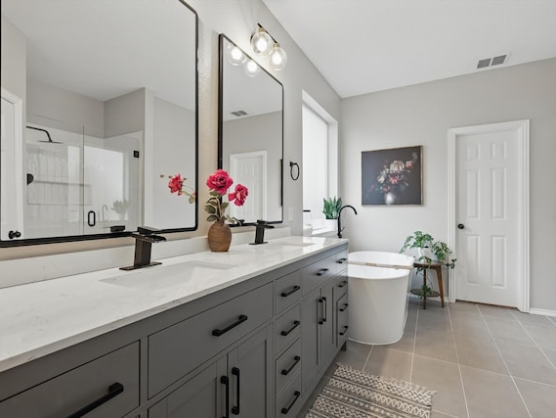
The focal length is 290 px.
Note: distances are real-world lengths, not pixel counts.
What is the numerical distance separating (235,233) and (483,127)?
321 cm

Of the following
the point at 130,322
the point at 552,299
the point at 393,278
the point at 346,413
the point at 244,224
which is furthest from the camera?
the point at 552,299

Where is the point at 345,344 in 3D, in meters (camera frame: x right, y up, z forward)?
(0.55, -1.09, 2.32)

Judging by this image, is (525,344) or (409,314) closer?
(525,344)

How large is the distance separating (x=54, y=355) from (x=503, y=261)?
4092 mm

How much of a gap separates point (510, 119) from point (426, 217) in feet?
4.59

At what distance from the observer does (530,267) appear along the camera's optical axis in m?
3.10

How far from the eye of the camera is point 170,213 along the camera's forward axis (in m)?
1.48

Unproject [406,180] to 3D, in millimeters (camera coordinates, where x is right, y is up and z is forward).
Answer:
(1667, 370, 3704)

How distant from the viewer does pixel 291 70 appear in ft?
8.87

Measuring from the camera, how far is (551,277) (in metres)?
3.01

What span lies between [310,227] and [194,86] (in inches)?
78.7

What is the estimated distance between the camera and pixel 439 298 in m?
3.57

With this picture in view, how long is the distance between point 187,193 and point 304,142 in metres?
2.24

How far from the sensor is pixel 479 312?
313cm

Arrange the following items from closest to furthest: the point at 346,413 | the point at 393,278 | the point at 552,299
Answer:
the point at 346,413 → the point at 393,278 → the point at 552,299

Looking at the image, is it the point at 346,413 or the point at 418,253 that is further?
the point at 418,253

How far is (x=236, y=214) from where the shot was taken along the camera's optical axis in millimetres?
1988

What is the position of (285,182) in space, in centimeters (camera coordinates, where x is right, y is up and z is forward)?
(7, 23, 253)

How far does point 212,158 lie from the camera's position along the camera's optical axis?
1763 mm

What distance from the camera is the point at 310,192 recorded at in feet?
11.8

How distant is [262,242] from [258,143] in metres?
0.74

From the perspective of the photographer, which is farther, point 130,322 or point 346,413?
point 346,413
